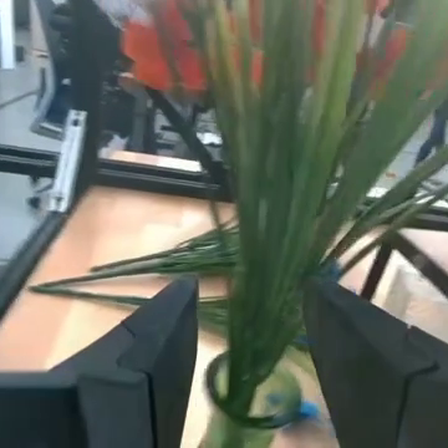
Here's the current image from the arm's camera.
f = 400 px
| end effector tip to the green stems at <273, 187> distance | 1.1 in. |
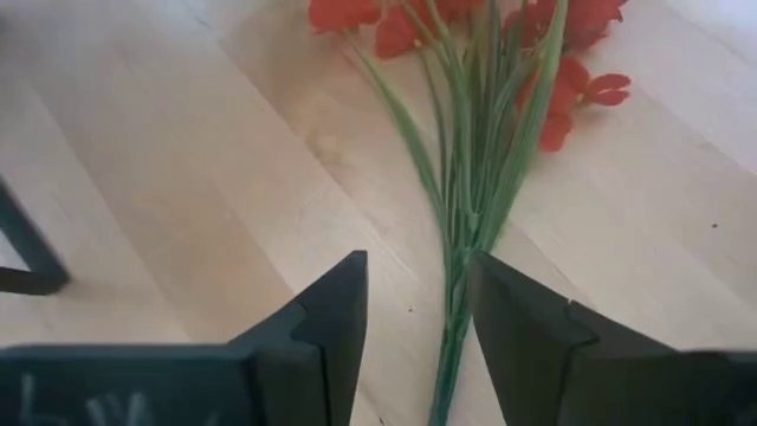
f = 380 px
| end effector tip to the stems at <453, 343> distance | 2.6 in. |
